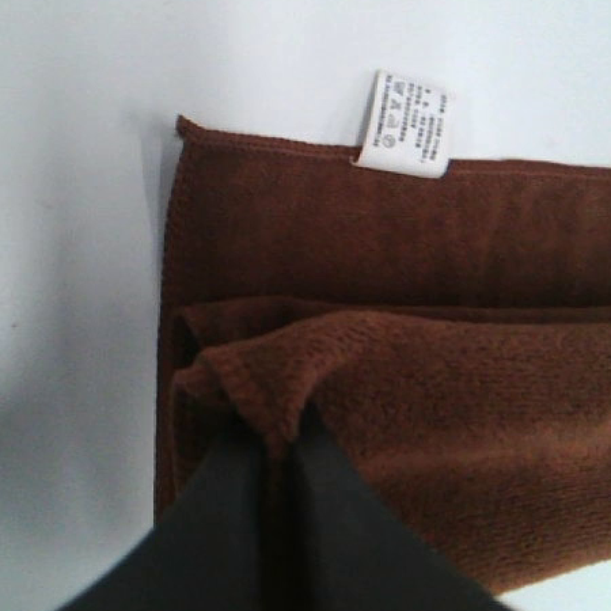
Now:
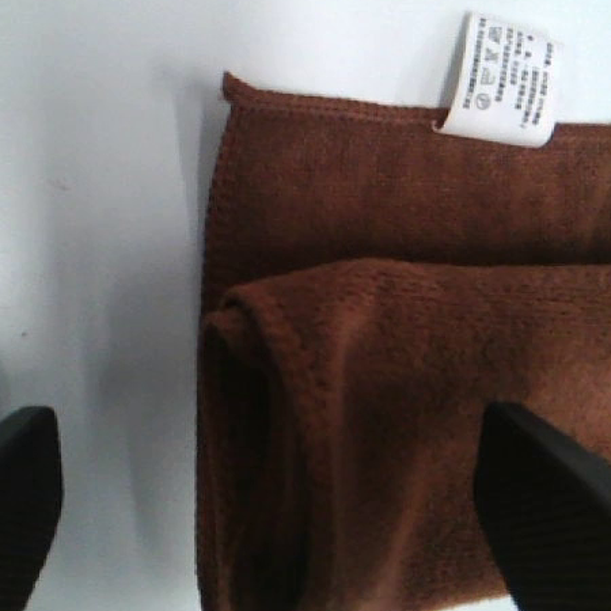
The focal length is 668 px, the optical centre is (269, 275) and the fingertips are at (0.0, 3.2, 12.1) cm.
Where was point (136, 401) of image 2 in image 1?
[103, 382]
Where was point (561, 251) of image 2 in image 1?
[462, 265]
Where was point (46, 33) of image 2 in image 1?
[38, 83]
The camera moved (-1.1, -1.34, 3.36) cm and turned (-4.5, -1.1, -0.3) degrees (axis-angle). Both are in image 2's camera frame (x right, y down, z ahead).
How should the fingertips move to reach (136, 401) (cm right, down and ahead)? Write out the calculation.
Match in image 1: (103, 382)
Lens distortion: small
Corrected for the turn = (103, 382) rotated by (4.5, 1.1, 0.3) degrees = (118, 328)
Shift in y = 328 - 401 = -73 px
Pixels from centre = 328 - 275 = 53 px
Depth = (focal length · move down - pixels from centre · move ahead) / shift = (668 · (-1.34) - 53 · 3.36) / (-73) = (-895.12 - 178.08) / (-73) = -1073.2 / (-73) = 14.7 cm
Right of the camera = (x - centre x) · depth / focal length = (136 - 269) · 14.7 / 668 = -2.9 cm
Down from the camera = (y - centre y) · depth / focal length = (401 - 275) · 14.7 / 668 = 2.8 cm
Offset = (right, down, depth) - fingertips = (-2.9, 2.8, 14.7) - (0.0, 3.2, 12.1) = (-2.9, -0.4, 2.6) cm
Between the fingers? no
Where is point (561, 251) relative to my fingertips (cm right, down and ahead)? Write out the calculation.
Match in image 1: (462, 265)
Lens distortion: small
Corrected for the turn = (462, 265) rotated by (4.5, 1.1, 0.3) degrees = (477, 213)
Shift in x = 477 - 561 = -84 px
Pixels from centre = 477 - 269 = 208 px
Depth = (focal length · move right - pixels from centre · move ahead) / shift = (668 · (-1.1) - 208 · 3.36) / (-84) = (-734.8 - 698.88) / (-84) = -1433.68 / (-84) = 17.1 cm
Right of the camera = (x - centre x) · depth / focal length = (561 - 269) · 17.1 / 668 = 7.5 cm
Down from the camera = (y - centre y) · depth / focal length = (251 - 275) · 17.1 / 668 = -0.6 cm
Offset = (right, down, depth) - fingertips = (7.5, -0.6, 17.1) - (0.0, 3.2, 12.1) = (7.5, -3.8, 5.0) cm
Between the fingers? no
